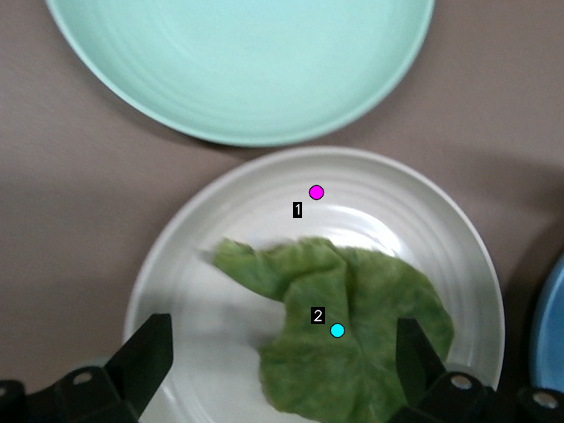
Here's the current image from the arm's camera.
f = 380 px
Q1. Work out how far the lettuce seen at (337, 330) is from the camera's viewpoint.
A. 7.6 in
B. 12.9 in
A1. A. 7.6 in

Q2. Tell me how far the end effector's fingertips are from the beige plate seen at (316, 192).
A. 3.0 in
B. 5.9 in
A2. A. 3.0 in

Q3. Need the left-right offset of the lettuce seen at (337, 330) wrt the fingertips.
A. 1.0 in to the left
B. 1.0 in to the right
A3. B. 1.0 in to the right

